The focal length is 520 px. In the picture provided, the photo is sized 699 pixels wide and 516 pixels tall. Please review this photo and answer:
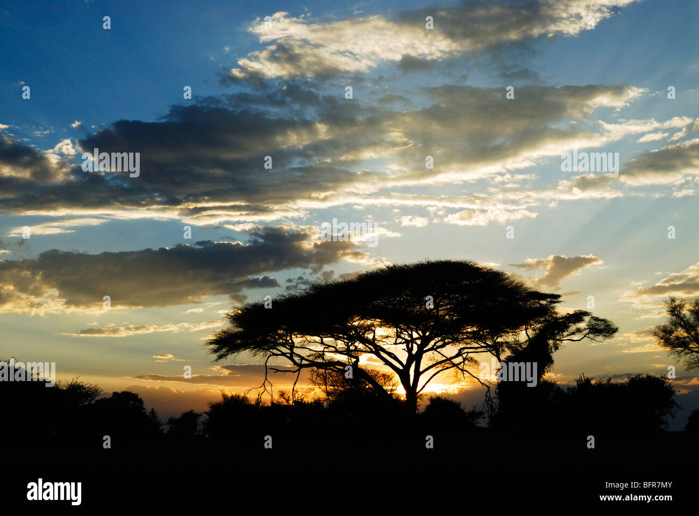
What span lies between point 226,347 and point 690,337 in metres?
37.9

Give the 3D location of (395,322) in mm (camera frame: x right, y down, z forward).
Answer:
(2422, 3413, 27547)

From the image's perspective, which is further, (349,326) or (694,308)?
(694,308)

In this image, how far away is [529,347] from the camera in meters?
29.2

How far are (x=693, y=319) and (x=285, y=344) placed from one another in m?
34.8

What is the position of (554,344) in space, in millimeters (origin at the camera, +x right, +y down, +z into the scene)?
(11744, 4984, 30016)

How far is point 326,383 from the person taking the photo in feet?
100

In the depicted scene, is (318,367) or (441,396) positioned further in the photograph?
(441,396)

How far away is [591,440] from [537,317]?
1247 cm

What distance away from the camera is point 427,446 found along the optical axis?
1728cm

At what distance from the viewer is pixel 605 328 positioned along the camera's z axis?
30562 mm

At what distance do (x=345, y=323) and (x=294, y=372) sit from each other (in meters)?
4.35

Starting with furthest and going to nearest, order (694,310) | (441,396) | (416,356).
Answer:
(694,310) → (441,396) → (416,356)

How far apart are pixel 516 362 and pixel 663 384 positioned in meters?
7.51

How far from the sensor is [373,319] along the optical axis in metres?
28.1

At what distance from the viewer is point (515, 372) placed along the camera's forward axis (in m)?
27.3

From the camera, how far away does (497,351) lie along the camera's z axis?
96.5 feet

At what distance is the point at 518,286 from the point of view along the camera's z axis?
27734 millimetres
